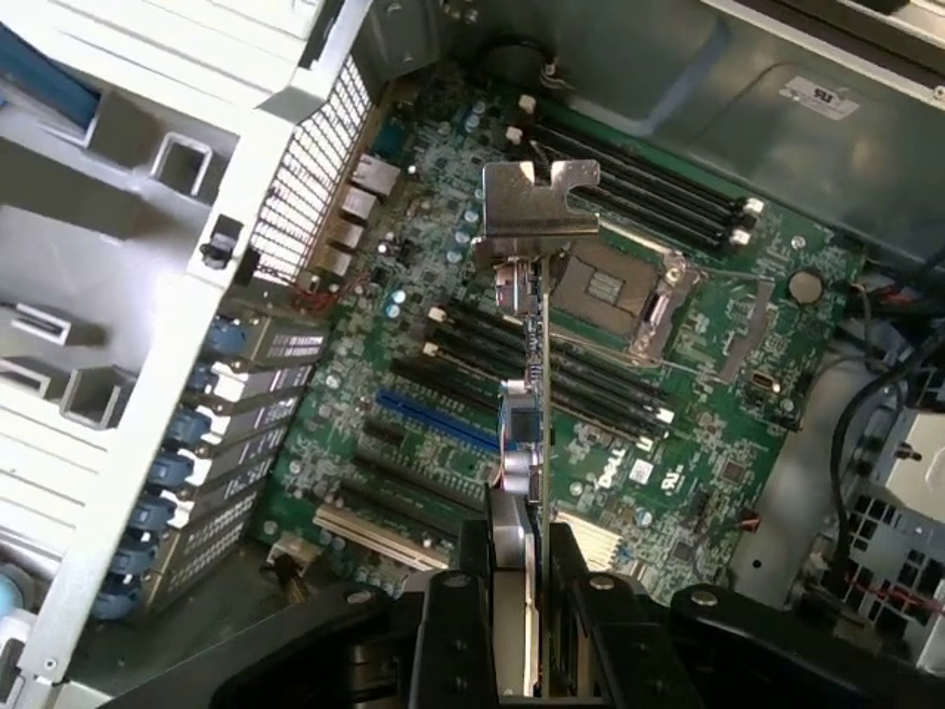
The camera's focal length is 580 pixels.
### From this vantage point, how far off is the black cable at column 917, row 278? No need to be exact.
~35 cm

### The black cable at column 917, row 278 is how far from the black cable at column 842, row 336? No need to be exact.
~6 cm

